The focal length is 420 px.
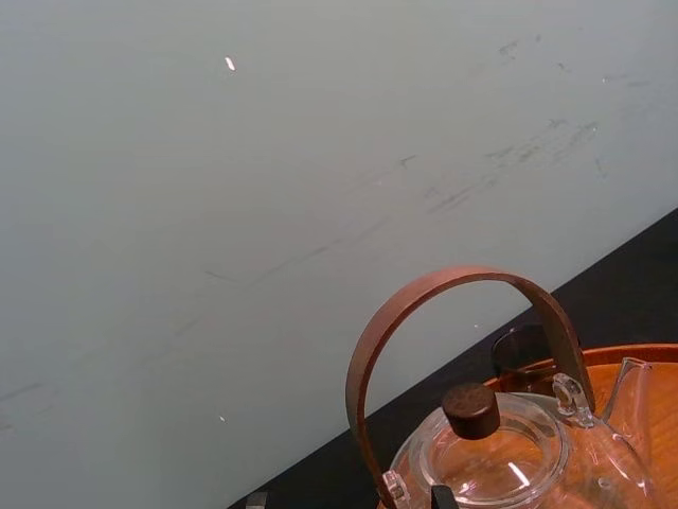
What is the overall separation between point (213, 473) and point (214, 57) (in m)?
0.384

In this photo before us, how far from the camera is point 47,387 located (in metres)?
0.356

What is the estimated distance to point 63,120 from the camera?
0.326 meters

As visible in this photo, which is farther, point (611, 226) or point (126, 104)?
point (611, 226)

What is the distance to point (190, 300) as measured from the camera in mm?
376

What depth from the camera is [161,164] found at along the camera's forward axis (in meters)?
0.350

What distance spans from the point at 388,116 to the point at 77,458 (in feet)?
1.382

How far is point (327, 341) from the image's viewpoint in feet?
1.374

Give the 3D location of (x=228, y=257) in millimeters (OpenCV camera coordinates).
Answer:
(-103, 2, 378)

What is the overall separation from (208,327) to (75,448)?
15.6 centimetres

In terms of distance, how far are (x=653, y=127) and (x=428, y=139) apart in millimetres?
310

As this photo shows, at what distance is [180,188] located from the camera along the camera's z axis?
14.07 inches

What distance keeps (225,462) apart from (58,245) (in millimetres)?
252

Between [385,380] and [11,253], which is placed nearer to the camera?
[11,253]

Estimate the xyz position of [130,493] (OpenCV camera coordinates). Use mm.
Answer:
(-198, 223, 389)

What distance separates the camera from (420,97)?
15.90 inches

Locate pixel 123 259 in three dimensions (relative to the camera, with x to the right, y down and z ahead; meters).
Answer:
(-0.186, 0.004, 0.355)

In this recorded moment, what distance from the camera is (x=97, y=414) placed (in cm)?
37.0

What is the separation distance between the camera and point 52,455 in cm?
36.6

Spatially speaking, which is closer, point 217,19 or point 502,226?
point 217,19
